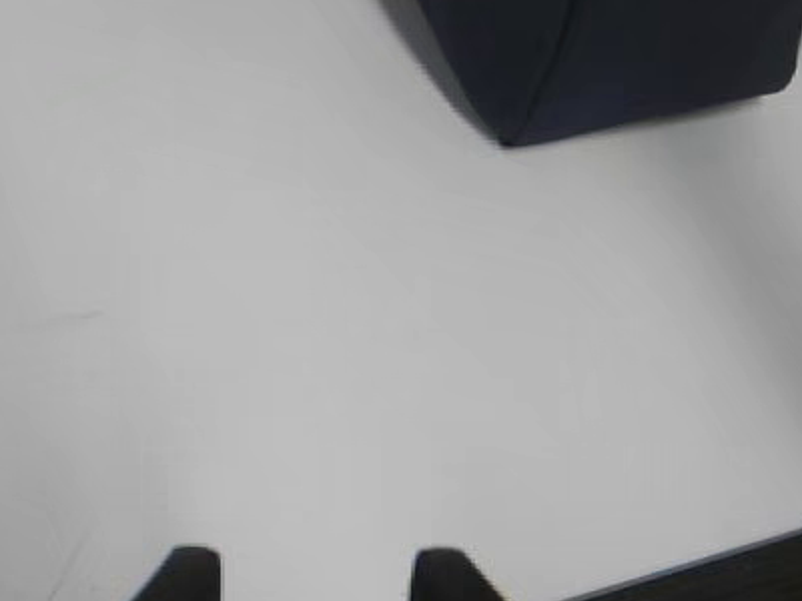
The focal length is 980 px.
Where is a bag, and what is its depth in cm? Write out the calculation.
Location: (568, 33)
Edge pixels: (438, 40), (798, 40)
Size in pixels = 798 - 438 = 360 px
Actual size ≈ 14.3 cm
Distance from the camera = focal length · actual size / size in pixels = 980 · 14.3 / 360 = 38.9 cm
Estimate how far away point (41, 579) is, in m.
0.327
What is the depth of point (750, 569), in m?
1.073
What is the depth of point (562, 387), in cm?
37.0
